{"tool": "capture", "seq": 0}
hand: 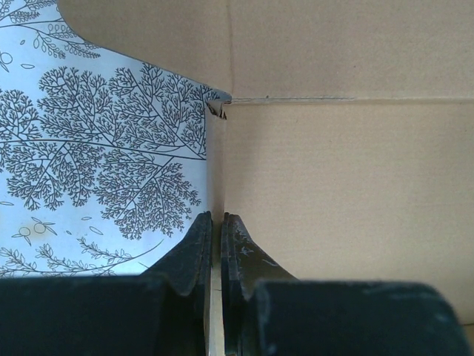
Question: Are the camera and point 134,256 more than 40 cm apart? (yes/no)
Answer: No

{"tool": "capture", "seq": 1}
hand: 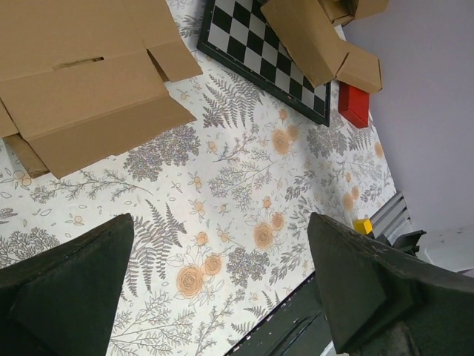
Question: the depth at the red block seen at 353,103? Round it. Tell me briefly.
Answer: Maybe 72 cm.

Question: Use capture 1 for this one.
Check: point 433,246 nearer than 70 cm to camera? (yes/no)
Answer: Yes

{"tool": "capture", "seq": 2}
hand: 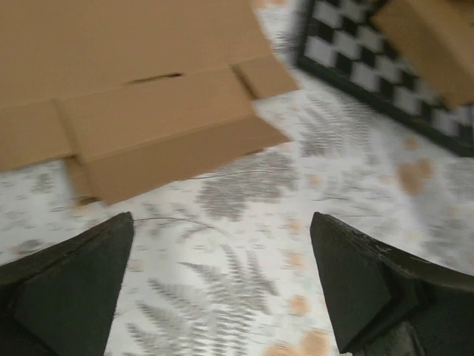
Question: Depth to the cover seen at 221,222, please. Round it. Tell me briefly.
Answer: 30 cm from the camera.

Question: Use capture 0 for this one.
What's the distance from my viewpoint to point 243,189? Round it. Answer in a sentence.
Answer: It's roughly 20 cm from the lens.

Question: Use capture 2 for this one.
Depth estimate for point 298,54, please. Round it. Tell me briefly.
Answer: Maybe 39 cm.

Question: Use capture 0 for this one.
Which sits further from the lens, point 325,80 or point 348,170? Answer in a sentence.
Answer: My answer is point 348,170.

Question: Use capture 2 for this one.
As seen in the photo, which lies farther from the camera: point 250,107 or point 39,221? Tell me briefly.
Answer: point 250,107

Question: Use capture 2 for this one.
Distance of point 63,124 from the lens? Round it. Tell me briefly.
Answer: 26 cm from the camera.

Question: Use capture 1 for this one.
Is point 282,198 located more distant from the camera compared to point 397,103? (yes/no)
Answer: No

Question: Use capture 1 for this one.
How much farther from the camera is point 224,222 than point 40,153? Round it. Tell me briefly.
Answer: Roughly 16 cm farther from the camera.

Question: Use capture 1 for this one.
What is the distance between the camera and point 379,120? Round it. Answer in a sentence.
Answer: That's 83 cm.

